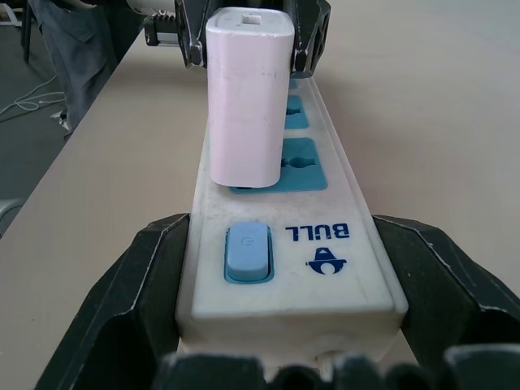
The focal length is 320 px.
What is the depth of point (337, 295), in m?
0.075
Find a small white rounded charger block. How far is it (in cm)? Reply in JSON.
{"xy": [249, 41], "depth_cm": 7.9}
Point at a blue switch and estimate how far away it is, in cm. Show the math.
Position in the image: (248, 240)
Opposite edges: (226, 252), (270, 252)
Size in the image = 270 - 226 = 44 px
Actual size ~ 1.1 cm
Distance from the camera = focal length * actual size / size in the image = 320 * 1.1 / 44 = 8.0 cm
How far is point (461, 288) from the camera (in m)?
0.060
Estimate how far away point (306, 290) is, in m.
0.077
